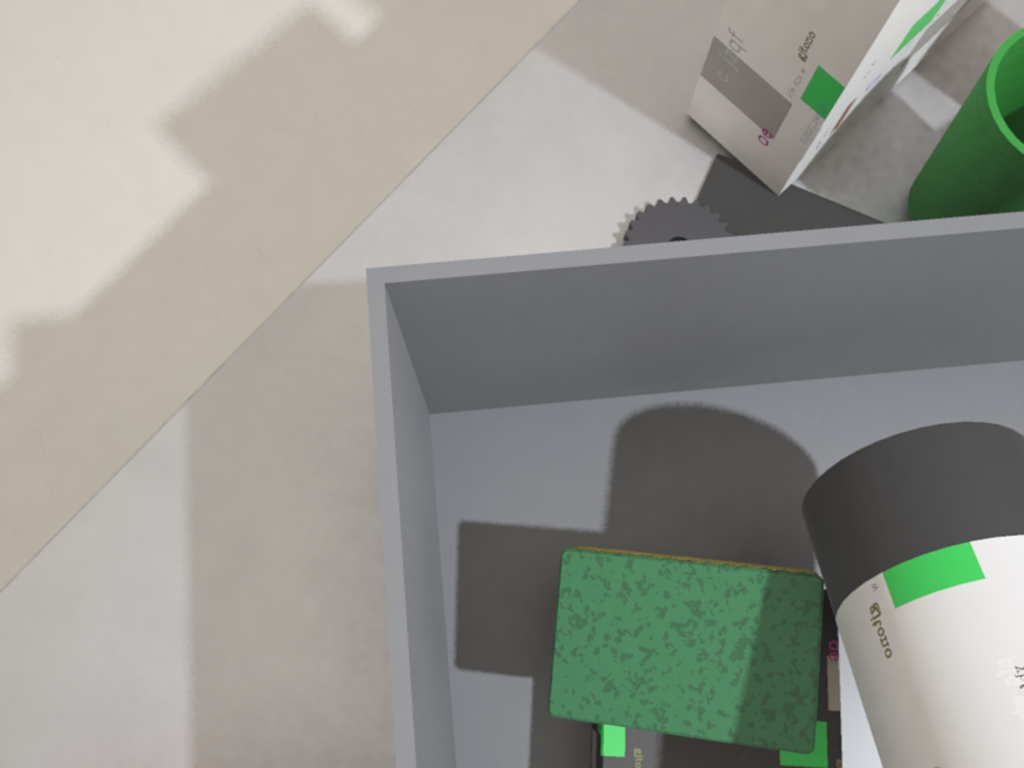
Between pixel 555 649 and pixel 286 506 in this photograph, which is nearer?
pixel 555 649

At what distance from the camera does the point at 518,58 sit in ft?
4.21

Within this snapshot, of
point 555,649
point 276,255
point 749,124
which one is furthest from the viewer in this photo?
point 276,255

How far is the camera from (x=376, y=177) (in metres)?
1.24

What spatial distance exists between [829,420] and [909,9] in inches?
6.79

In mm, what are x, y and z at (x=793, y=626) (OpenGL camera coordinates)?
(94, -81, -326)

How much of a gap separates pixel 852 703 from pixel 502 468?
0.572 feet

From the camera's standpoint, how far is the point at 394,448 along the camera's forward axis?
26.0 centimetres

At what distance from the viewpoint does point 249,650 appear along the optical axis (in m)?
0.41

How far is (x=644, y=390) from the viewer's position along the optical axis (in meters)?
0.43

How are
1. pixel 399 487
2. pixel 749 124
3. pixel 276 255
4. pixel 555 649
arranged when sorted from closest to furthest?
pixel 399 487, pixel 555 649, pixel 749 124, pixel 276 255

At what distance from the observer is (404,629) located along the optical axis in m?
0.25

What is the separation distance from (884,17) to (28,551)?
1.09 metres

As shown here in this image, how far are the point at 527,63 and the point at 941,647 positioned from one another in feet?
1.08

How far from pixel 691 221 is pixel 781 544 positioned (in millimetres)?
150

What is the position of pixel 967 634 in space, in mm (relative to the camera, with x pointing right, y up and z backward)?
(124, -68, -266)

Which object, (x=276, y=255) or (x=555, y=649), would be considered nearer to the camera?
(x=555, y=649)

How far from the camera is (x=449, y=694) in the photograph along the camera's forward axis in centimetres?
39.5

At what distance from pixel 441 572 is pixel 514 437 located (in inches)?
2.60

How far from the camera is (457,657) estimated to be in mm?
407

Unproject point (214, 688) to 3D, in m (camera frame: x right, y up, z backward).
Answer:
(-0.123, -0.126, -0.407)

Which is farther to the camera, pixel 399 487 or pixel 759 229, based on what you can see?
pixel 759 229

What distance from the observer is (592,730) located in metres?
0.39
